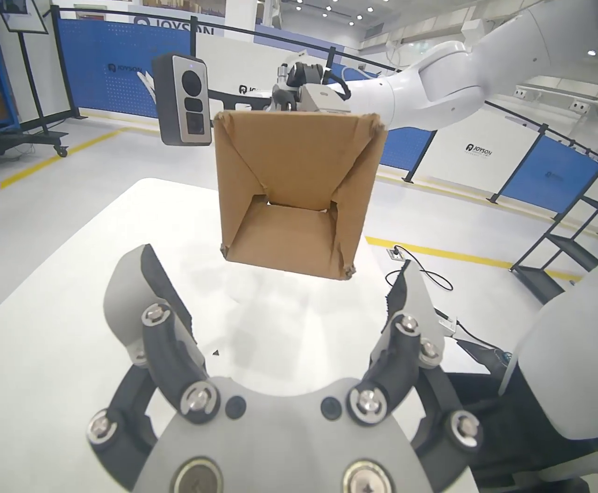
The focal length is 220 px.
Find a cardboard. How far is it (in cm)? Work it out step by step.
Location: (295, 177)
Endpoints: (295, 271), (300, 112)
Size in the image = sqrt((300 - 295)^2 + (271 - 112)^2) = 159 px
Physical size ≈ 8.1 cm
Depth = focal length * physical size / size in the image = 220 * 8.1 / 159 = 11.2 cm
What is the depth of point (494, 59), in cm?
25.3
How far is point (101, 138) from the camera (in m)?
2.225
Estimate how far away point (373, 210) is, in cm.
221.0
